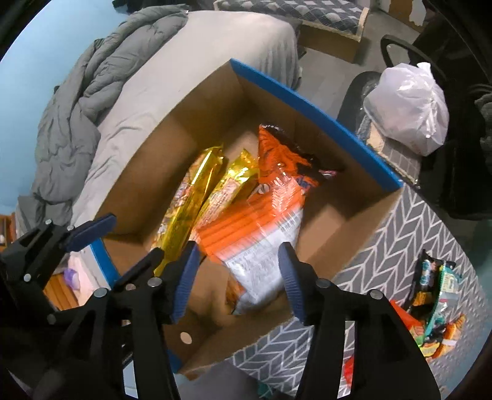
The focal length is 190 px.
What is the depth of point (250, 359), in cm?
21.6
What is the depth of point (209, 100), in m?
0.206
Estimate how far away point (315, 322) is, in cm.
6.4
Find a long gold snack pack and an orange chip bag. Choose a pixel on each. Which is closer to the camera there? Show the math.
Long gold snack pack: pixel (187, 200), depth ≈ 22.5 cm
Orange chip bag: pixel (283, 157), depth ≈ 17.4 cm
Comparison: 17.4 < 22.5
Closer: orange chip bag
